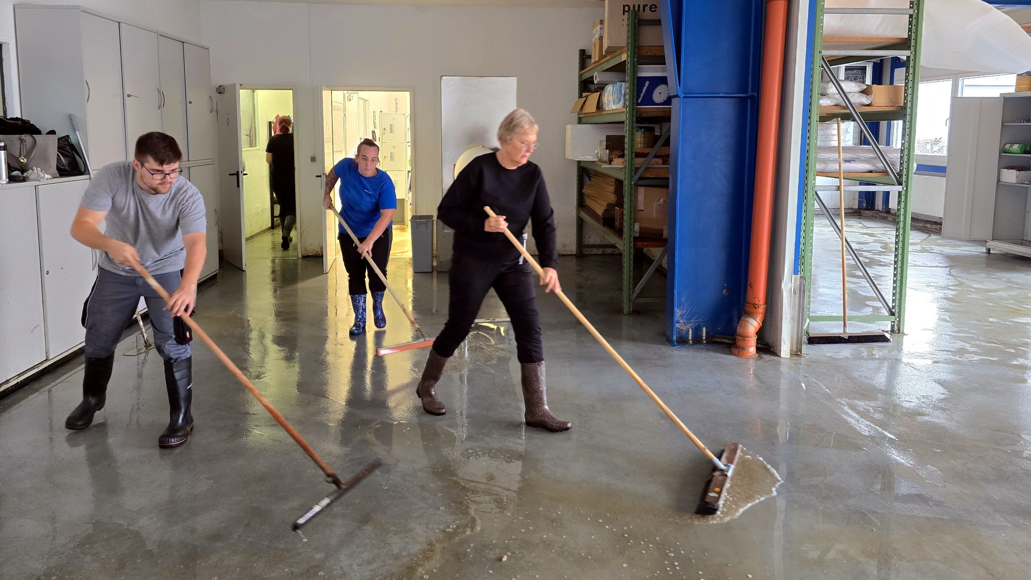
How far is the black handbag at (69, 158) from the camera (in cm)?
577.7
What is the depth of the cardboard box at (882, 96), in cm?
613.7
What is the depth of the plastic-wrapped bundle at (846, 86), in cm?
596.9
